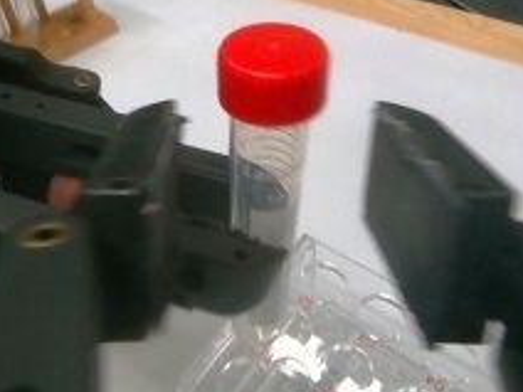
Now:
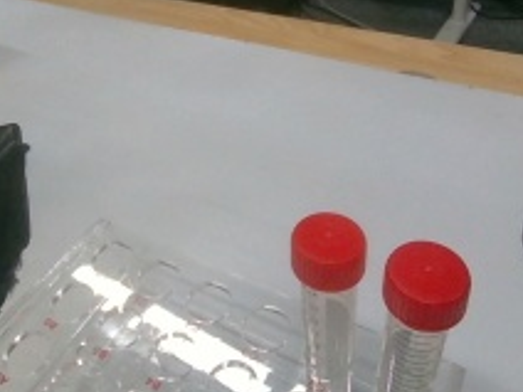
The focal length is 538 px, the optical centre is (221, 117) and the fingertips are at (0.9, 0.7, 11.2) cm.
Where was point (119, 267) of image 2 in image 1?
[330, 293]
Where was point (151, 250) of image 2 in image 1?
[365, 279]
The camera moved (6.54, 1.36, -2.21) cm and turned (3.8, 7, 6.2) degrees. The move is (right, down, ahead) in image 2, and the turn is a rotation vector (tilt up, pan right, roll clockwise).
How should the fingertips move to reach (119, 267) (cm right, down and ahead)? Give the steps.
Same point in image 1: (330, 293)
Lens distortion: small
With the camera's turn undone = (330, 293) rotated by (-3.8, -7, -6.2) degrees = (285, 320)
Shift in x = 285 - 119 = 166 px
Pixels from centre = 285 - 221 = 64 px
Depth = (focal length · move right - pixels from centre · move ahead) / shift = (538 · 6.54 - 64 · (-2.21)) / 166 = (3518.52 - (-141.44)) / 166 = 3659.96 / 166 = 22.0 cm
Right of the camera = (x - centre x) · depth / focal length = (119 - 221) · 22.0 / 538 = -4.2 cm
Down from the camera = (y - centre y) · depth / focal length = (267 - 117) · 22.0 / 538 = 6.1 cm
From the fingertips = (right, down, depth) - fingertips = (-4.2, 6.1, 22.0) - (0.9, 0.7, 11.2) = (-5.1, 5.4, 10.8) cm
Would closing now pinch that exact spot? no
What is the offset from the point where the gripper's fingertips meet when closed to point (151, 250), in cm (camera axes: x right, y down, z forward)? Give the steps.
Same point in image 1: (365, 279)
Lens distortion: small
With the camera's turn undone = (365, 279) rotated by (-3.8, -7, -6.2) degrees = (317, 301)
Shift in x = 317 - 151 = 166 px
Pixels from centre = 317 - 221 = 96 px
Depth = (focal length · move right - pixels from centre · move ahead) / shift = (538 · 6.54 - 96 · (-2.21)) / 166 = (3518.52 - (-212.16)) / 166 = 3730.68 / 166 = 22.5 cm
Right of the camera = (x - centre x) · depth / focal length = (151 - 221) · 22.5 / 538 = -2.9 cm
Down from the camera = (y - centre y) · depth / focal length = (250 - 117) · 22.5 / 538 = 5.6 cm
From the fingertips = (right, down, depth) - fingertips = (-2.9, 5.6, 22.5) - (0.9, 0.7, 11.2) = (-3.8, 4.9, 11.3) cm
Would closing now pinch that exact spot? no
